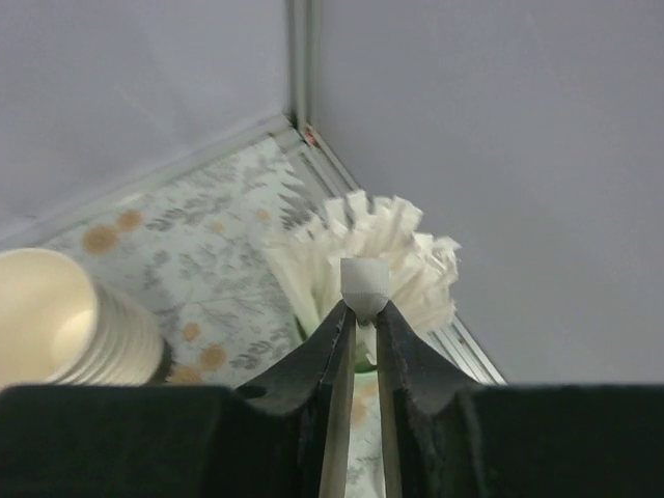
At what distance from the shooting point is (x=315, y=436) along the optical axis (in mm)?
68

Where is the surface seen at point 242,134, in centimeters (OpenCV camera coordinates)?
(-12.3, -15.8, 63.3)

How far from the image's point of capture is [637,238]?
0.287 m

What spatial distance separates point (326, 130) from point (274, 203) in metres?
0.137

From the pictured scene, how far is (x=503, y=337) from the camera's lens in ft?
1.637

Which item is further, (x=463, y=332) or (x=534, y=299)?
(x=463, y=332)

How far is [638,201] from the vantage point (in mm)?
274

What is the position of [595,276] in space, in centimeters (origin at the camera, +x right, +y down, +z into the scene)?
(20.8, 2.2, 33.8)

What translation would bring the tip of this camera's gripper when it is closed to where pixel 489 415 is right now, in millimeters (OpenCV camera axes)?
(0, -8, -117)

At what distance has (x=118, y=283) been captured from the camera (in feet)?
1.765

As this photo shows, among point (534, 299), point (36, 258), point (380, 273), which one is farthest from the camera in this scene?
point (534, 299)

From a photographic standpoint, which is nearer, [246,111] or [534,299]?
[534,299]

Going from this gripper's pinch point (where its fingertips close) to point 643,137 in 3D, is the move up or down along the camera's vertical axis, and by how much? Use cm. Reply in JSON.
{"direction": "up", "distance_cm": 8.6}

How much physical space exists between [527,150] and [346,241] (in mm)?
157

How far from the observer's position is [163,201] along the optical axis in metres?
0.583

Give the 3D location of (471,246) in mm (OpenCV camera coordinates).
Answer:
(149, -3, 470)

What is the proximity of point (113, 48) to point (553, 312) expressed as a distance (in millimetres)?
484

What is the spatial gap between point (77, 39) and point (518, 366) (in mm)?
553

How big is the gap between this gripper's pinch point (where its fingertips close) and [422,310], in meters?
0.191

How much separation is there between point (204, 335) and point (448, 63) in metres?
0.380

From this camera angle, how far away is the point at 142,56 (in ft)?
1.523

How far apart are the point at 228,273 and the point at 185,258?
56mm

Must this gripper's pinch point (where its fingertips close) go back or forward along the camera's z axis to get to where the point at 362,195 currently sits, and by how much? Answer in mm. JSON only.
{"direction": "forward", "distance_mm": 198}

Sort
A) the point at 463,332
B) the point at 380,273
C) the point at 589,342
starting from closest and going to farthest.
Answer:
the point at 380,273
the point at 589,342
the point at 463,332

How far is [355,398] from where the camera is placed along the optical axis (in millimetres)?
497

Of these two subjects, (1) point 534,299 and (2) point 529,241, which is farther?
(1) point 534,299

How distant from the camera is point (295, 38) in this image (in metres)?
0.535
